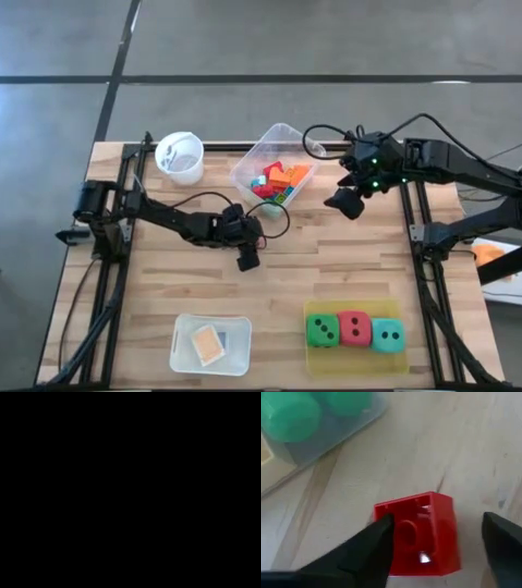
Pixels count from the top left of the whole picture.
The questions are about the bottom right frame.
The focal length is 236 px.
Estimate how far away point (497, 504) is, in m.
0.120
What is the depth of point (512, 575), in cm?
7.8
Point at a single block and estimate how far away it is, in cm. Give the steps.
Location: (418, 533)
Edges: (410, 496), (423, 575)
Apparent span = sqrt((423 - 410)^2 + (575 - 496)^2) = 80 px
True span: about 3.2 cm
Distance from the camera = focal length * true span / apparent span = 236 * 3.2 / 80 = 9.4 cm
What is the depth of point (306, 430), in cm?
11.9
